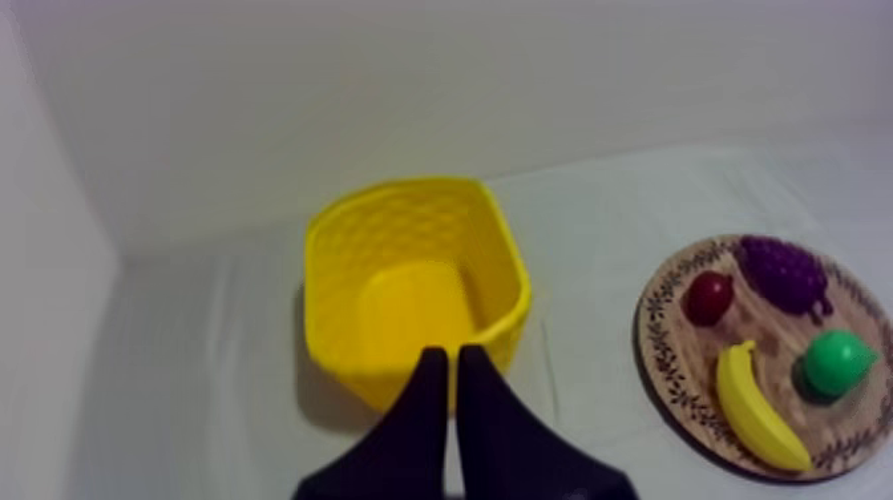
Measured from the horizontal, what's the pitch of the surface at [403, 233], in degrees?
82°.
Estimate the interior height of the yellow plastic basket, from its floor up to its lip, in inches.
4.6 in.
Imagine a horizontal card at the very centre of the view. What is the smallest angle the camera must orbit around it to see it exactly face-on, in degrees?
47°.
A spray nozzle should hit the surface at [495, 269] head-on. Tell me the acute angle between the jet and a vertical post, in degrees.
80°.
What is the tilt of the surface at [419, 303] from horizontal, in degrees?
2°.
